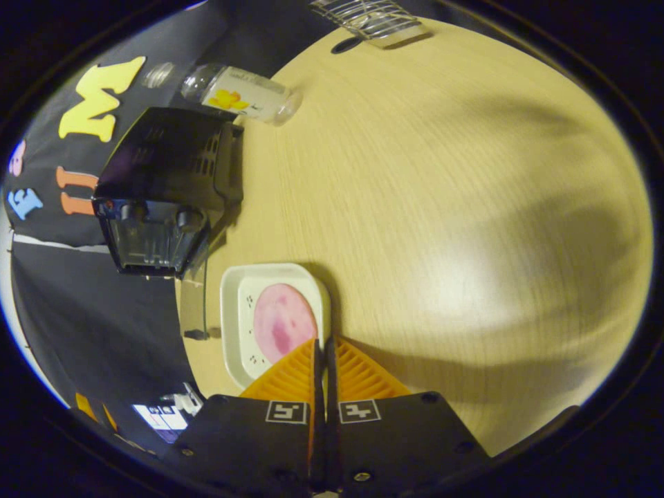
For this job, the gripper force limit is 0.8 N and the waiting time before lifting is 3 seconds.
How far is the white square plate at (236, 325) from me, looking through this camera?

21.8 cm

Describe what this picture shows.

A gripper with orange fingers is over a light wooden table holding a white tray with a round pink item, with a black toaster oven, a clear jar, a wire rack and colorful letters nearby.

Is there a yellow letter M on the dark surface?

Yes, there is a yellow letter M on the dark surface.

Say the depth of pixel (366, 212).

13.9 cm

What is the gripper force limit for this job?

The gripper force limit is 0.8 N.

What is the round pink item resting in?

The round pink item is in a shallow white tray.

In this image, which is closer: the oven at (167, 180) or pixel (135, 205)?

pixel (135, 205)

